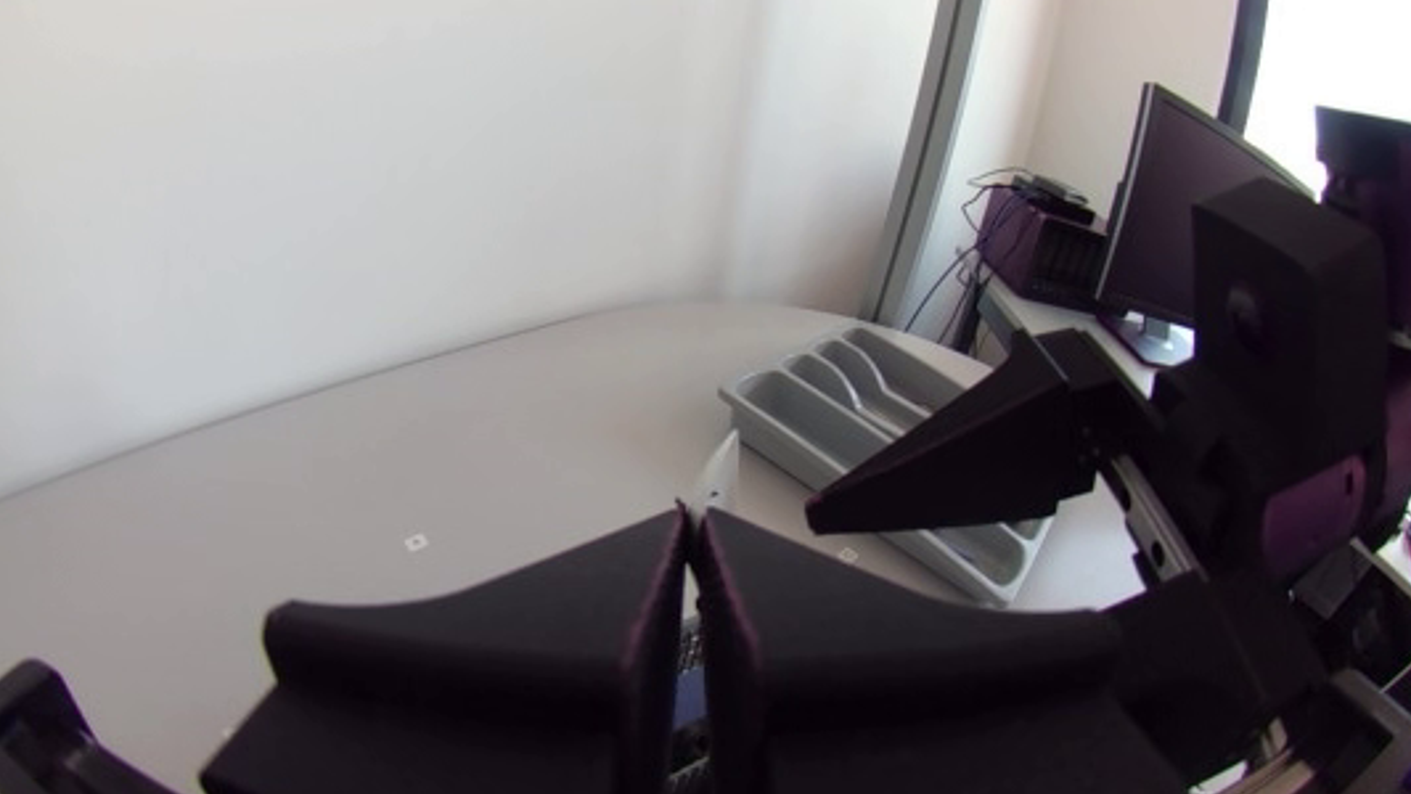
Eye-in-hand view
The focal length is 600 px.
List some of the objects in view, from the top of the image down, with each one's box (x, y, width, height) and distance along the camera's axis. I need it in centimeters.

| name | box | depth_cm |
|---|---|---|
| black computer monitor | [1099, 82, 209, 283] | 81.5 |
| black desktop box | [979, 188, 128, 124] | 111.6 |
| gray cutlery tray | [720, 326, 328, 280] | 62.9 |

